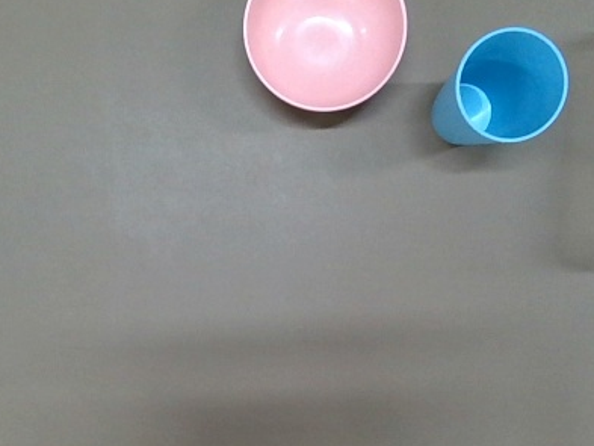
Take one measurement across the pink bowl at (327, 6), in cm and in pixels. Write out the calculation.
Real size ~ 13.4 cm
Edges: (244, 27), (405, 27)
Size in the image = 405 - 244 = 161 px
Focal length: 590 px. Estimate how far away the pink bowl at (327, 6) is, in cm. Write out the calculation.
Distance = focal length * real size / size in the image = 590 * 13.4 / 161 = 49.1 cm
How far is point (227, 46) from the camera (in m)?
0.54
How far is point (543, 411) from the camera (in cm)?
56.4
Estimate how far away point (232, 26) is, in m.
0.54
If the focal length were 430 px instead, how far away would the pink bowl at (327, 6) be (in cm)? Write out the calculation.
Distance = focal length * real size / size in the image = 430 * 13.4 / 161 = 35.8 cm
